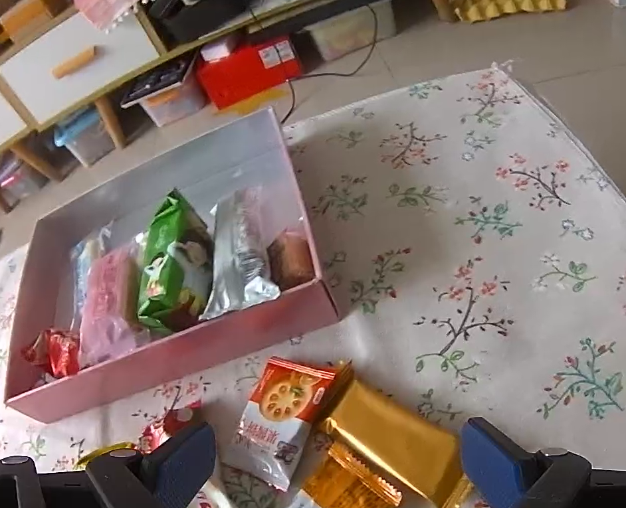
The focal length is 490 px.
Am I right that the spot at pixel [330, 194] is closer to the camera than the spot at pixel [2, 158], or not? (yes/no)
yes
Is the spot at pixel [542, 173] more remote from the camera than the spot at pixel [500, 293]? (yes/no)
yes
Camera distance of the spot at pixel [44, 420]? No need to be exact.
315mm
